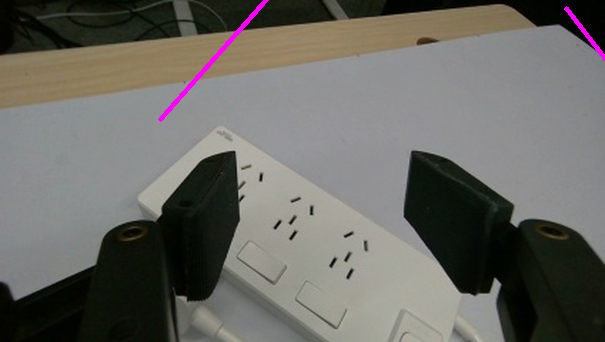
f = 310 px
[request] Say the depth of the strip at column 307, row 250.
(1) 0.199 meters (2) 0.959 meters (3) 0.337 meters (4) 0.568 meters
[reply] (1) 0.199 meters
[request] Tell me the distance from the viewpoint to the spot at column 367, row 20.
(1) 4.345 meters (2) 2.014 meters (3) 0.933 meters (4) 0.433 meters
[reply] (4) 0.433 meters
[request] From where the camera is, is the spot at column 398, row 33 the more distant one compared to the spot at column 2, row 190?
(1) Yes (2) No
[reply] (1) Yes
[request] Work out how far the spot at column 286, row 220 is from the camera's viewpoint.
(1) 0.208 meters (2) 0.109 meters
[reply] (1) 0.208 meters
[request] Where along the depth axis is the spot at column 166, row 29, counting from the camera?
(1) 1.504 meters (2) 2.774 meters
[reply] (1) 1.504 meters
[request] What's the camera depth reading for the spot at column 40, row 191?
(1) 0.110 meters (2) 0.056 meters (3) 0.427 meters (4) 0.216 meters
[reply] (4) 0.216 meters
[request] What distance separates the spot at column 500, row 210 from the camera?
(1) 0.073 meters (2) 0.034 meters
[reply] (1) 0.073 meters
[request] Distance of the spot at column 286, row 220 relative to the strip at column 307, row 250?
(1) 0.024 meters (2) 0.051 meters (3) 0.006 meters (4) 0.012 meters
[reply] (1) 0.024 meters
